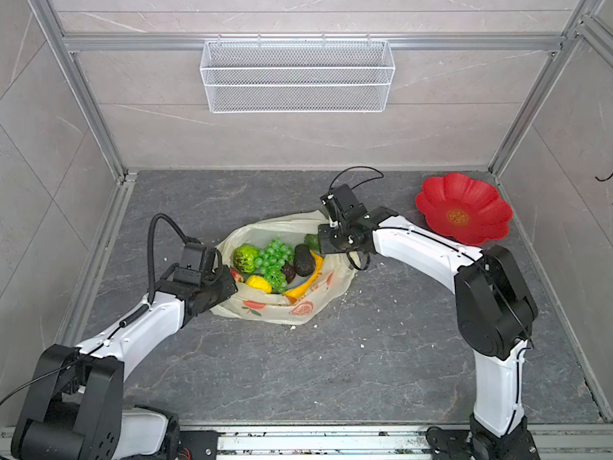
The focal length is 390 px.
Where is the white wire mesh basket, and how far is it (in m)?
(231, 83), 0.955 m
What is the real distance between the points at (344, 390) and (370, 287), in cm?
25.2
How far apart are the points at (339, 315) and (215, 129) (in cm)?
62.6
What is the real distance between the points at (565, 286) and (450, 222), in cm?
31.0
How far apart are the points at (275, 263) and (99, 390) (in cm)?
54.2
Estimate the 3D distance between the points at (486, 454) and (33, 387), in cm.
68.2
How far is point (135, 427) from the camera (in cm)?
55.9
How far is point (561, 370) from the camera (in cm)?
85.3
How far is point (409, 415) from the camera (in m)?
0.797
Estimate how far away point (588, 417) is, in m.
0.796
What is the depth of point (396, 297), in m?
0.958
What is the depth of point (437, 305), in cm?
95.1
